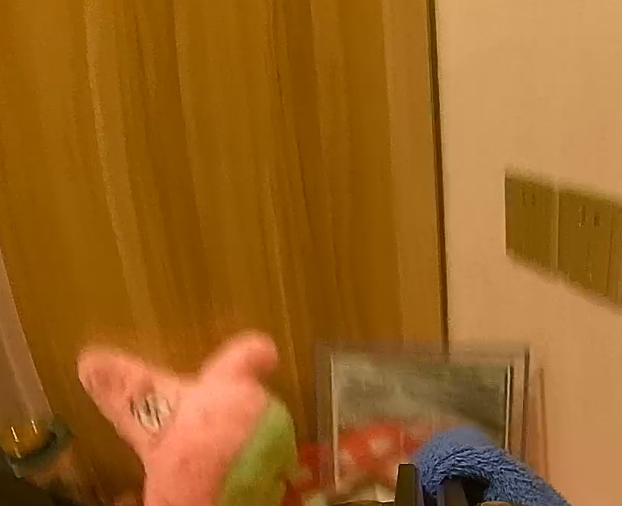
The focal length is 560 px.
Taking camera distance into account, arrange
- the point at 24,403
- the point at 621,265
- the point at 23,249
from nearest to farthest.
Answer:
1. the point at 621,265
2. the point at 23,249
3. the point at 24,403

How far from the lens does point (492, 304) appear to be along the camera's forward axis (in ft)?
1.968

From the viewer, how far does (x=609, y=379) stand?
42.5 centimetres

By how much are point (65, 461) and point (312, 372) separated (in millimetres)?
310

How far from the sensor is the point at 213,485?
52.2 centimetres

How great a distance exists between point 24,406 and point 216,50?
4.148ft

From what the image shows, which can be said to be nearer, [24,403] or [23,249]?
[23,249]

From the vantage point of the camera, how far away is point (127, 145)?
563 millimetres

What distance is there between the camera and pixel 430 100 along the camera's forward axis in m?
0.640

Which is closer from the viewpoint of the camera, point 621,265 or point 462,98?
point 621,265

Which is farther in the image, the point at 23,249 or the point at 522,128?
the point at 23,249

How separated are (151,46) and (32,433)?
39.9cm

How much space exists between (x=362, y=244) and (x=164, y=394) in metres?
0.278

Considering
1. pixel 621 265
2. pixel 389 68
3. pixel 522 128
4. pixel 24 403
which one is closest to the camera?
pixel 621 265

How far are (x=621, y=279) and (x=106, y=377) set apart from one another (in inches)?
19.67

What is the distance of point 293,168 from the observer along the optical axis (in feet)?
2.027

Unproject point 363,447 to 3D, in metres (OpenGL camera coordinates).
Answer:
(0.051, -0.201, -0.568)

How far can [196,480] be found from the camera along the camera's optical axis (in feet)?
1.705

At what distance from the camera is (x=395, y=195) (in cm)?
65.7

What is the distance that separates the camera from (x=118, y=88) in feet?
1.788

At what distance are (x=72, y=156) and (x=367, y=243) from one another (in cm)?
34.6

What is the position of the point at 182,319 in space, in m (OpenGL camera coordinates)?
(-0.144, -0.069, -0.621)

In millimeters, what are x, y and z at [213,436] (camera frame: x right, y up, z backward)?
(-98, -172, -527)
